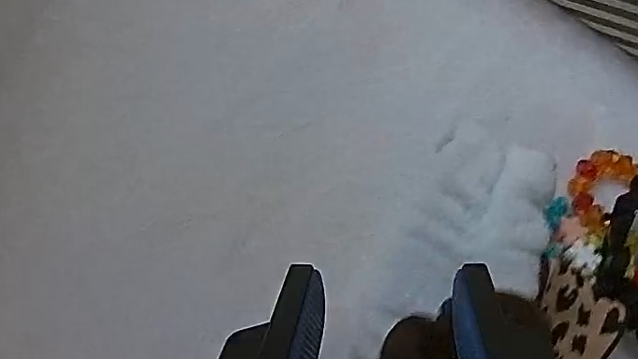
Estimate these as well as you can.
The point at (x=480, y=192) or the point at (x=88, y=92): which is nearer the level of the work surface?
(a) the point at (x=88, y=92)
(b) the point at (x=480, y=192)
(a) the point at (x=88, y=92)
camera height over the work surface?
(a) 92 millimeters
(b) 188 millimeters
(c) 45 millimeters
(b) 188 millimeters
